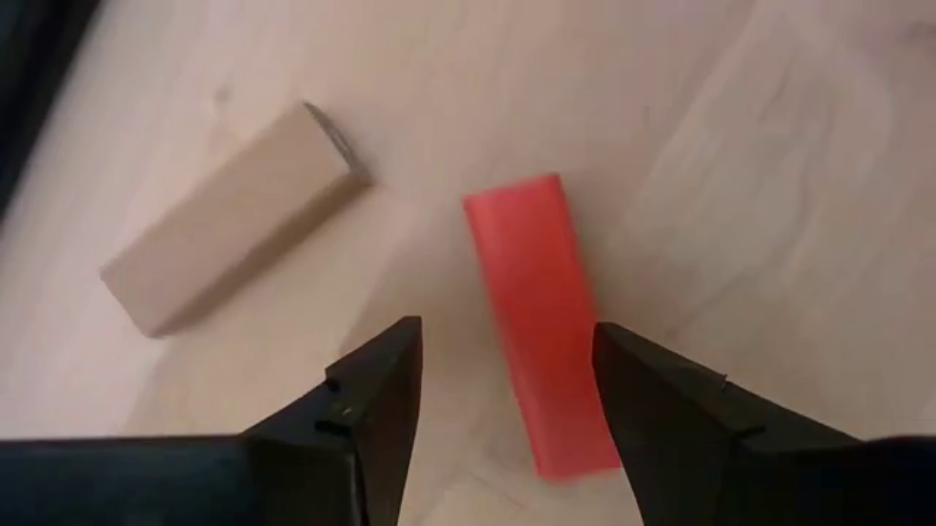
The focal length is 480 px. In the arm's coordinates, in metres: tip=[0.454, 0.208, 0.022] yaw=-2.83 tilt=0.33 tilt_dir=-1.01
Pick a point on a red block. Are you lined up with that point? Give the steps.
Red block: at (540, 317)
Spot straight below the gripper: (515, 344)
Gap right in the picture ~ 0.007 m
Gap up in the picture ~ 0.007 m
Picture right, in the arm's axes = (cos(yaw), sin(yaw)) = (cos(-2.83), sin(-2.83)) = (-0.952, -0.307)
Picture up, in the arm's axes = (-sin(yaw), cos(yaw)) = (0.307, -0.952)
Move = gap right * picture right + gap up * picture up = 0.007 * (-0.952, -0.307) + 0.007 * (0.307, -0.952) = (-0.005, -0.009) m
New position = tip + move = (0.454, 0.208) + (-0.005, -0.009) = (0.449, 0.199) m
Length of the move = sqrt((-0.005)**2 + (-0.009)**2) = 0.010 m
Lined up (within 0.02 m)? 0.010 < 0.02, so yes
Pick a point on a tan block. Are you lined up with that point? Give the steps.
Tan block: at (231, 215)
Spot straight below the gripper: (515, 344)
Gap right in the picture ~ -0.073 m
Gap up in the picture ~ 0.033 m
Picture right, in the arm's axes = (cos(yaw), sin(yaw)) = (cos(-2.83), sin(-2.83)) = (-0.952, -0.307)
Picture up, in the arm's axes = (-sin(yaw), cos(yaw)) = (0.307, -0.952)
Move = gap right * picture right + gap up * picture up = -0.073 * (-0.952, -0.307) + 0.033 * (0.307, -0.952) = (0.080, -0.009) m
New position = tip + move = (0.454, 0.208) + (0.080, -0.009) = (0.534, 0.199) m
Length of the move = sqrt(0.080**2 + (-0.009)**2) = 0.081 m
Lined up (within 0.02 m)? 0.081 >= 0.02, so no
